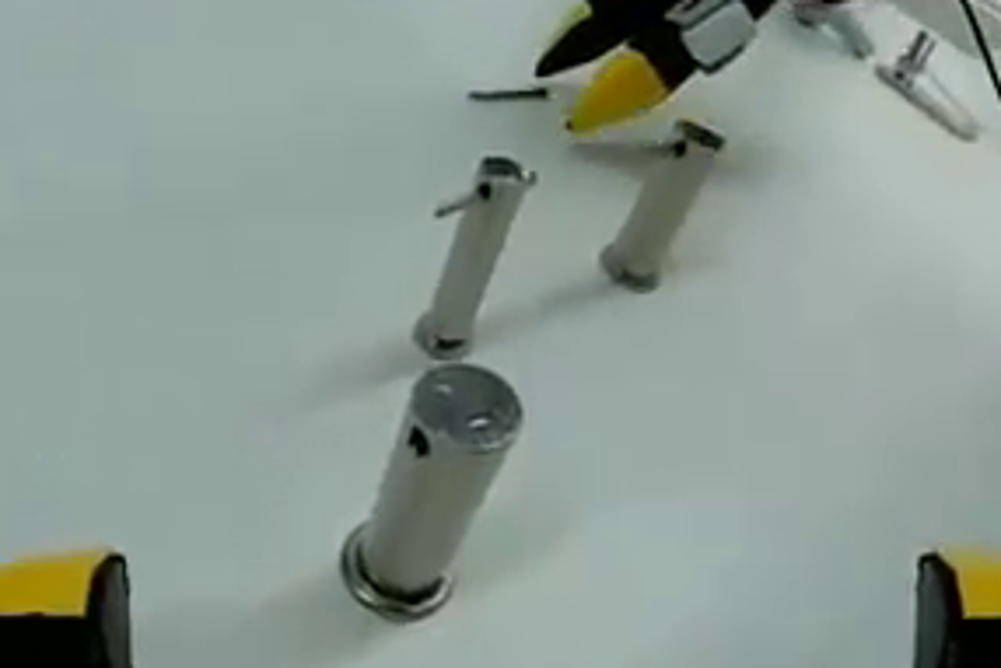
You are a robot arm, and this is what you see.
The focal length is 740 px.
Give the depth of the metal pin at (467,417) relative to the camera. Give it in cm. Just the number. 12.0
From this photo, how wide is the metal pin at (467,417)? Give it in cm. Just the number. 1.7
